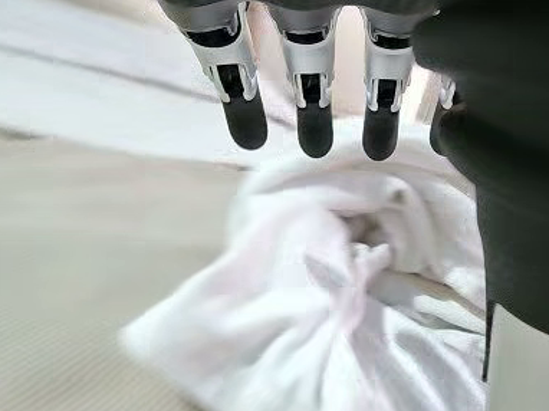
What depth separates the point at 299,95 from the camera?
0.169 meters

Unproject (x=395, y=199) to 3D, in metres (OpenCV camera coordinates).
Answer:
(0.063, -0.003, 0.226)

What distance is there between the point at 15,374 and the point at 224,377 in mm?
61

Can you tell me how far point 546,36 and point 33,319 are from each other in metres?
0.175

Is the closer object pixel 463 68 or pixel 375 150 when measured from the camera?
pixel 463 68

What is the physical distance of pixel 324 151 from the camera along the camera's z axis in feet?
0.571

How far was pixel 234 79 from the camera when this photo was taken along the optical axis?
158 millimetres

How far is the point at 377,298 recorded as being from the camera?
21.8 cm

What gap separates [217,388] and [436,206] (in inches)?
5.78

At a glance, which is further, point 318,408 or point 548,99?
point 318,408

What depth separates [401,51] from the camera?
0.136 m

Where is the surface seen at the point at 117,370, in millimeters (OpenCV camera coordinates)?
(-51, 54, 151)

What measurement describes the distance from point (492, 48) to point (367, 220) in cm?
18.6

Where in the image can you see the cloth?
(329, 319)

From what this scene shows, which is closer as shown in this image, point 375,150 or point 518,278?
point 518,278

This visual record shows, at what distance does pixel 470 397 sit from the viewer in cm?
14.0

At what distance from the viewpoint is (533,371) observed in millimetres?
55

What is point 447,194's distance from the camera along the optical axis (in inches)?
8.84
